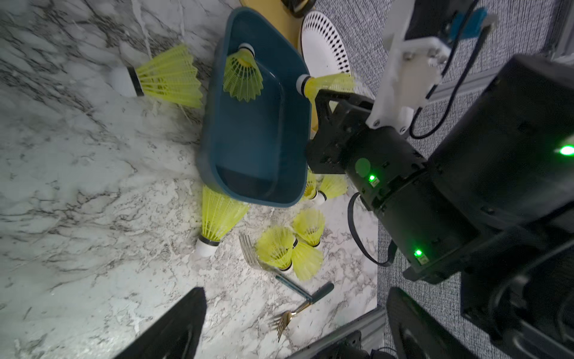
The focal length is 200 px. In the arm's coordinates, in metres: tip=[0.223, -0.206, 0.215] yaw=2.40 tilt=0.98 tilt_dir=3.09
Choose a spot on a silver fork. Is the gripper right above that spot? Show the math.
Silver fork: at (252, 259)
Going straight down, the gripper lands at: (158, 242)
Offset right in the picture ≈ 0.129 m
Offset up in the picture ≈ -0.042 m
Picture right, in the arm's axes = (cos(yaw), sin(yaw)) = (cos(2.40), sin(2.40)) = (-0.737, 0.675)
Picture up, in the arm's axes = (-sin(yaw), cos(yaw)) = (-0.675, -0.737)
Move = offset right × picture right + offset up × picture up = 0.129 × (-0.737, 0.675) + (-0.042) × (-0.675, -0.737) = (-0.067, 0.118) m
Target = tip + move = (0.223, -0.206) + (-0.067, 0.118) = (0.156, -0.088) m
Length of the move = √((-0.067)² + 0.118²) = 0.136 m
Lined up (within 0.02 m)? 0.136 ≥ 0.02, so no
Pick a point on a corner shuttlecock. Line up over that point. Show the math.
Corner shuttlecock: at (242, 74)
Going straight down, the gripper lands at: (158, 242)
Offset right in the picture ≈ 0.092 m
Offset up in the picture ≈ 0.222 m
Picture right, in the arm's axes = (cos(yaw), sin(yaw)) = (cos(2.40), sin(2.40)) = (-0.737, 0.675)
Picture up, in the arm's axes = (-sin(yaw), cos(yaw)) = (-0.675, -0.737)
Move = offset right × picture right + offset up × picture up = 0.092 × (-0.737, 0.675) + 0.222 × (-0.675, -0.737) = (-0.218, -0.102) m
Target = tip + move = (0.223, -0.206) + (-0.218, -0.102) = (0.005, -0.308) m
Length of the move = √((-0.218)² + (-0.102)²) = 0.241 m
Lined up already (within 0.02 m)? 0.241 ≥ 0.02, so no
